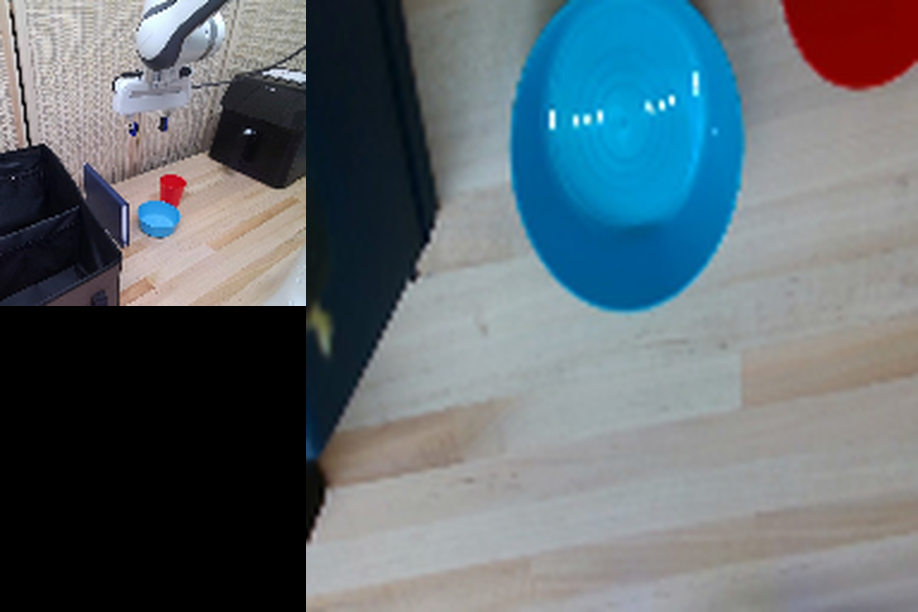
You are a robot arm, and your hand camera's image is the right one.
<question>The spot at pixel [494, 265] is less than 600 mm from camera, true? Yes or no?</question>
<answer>Yes.</answer>
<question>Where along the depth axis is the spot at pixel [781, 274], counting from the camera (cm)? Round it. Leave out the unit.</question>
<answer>37</answer>
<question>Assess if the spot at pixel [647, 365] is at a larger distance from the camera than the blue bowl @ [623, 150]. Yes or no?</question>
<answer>Yes.</answer>
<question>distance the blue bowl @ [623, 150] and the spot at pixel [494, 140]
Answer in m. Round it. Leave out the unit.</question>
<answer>0.07</answer>
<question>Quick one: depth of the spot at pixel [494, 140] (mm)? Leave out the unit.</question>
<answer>332</answer>
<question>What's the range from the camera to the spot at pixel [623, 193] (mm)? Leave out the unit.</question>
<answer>343</answer>
